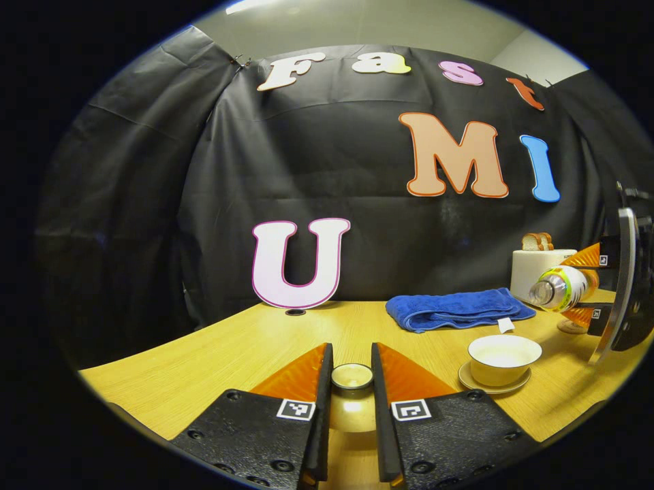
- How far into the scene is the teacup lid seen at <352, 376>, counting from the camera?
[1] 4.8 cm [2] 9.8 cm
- 2
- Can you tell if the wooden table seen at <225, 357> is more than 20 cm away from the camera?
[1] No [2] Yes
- 2
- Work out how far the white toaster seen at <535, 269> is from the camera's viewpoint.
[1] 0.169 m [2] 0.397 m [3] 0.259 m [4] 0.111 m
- 2
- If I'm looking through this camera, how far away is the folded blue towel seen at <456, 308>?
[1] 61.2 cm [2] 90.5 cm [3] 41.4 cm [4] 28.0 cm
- 3
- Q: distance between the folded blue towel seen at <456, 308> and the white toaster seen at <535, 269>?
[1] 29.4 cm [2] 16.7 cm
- 1
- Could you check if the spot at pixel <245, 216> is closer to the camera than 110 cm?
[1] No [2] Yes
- 2
